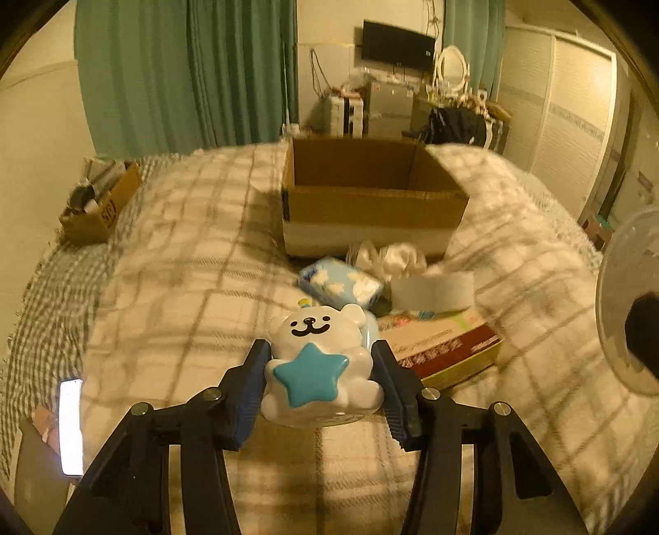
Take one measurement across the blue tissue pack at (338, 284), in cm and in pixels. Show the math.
Real span ≈ 8.3 cm
Opposite edges: (299, 271), (379, 298)
Span in the image = sqrt((379 - 299)^2 + (298 - 271)^2) = 84 px
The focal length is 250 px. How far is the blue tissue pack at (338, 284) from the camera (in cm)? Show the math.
Distance = focal length * real span / span in the image = 250 * 8.3 / 84 = 24.7 cm
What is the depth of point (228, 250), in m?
0.259
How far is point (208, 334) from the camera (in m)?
0.165
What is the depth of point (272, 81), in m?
1.712
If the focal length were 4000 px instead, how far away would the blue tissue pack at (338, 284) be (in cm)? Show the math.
Distance = focal length * real span / span in the image = 4000 * 8.3 / 84 = 395.2 cm
